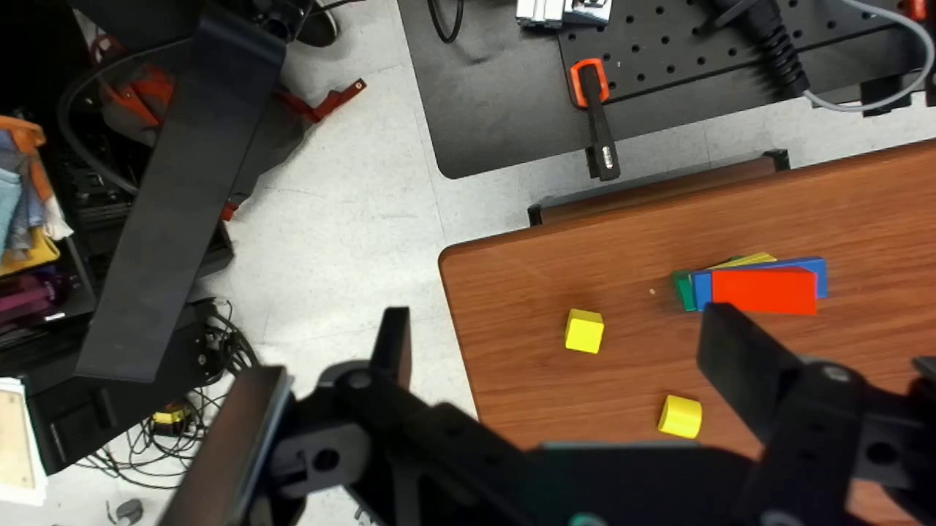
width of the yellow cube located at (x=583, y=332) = 3.2 cm.
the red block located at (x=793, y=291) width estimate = 3.2 cm.
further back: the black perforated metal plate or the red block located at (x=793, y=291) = The black perforated metal plate.
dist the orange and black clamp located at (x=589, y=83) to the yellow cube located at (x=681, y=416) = 32.4 cm.
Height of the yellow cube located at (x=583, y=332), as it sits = 2.9 cm.
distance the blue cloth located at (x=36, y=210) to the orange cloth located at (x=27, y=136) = 12.3 cm.
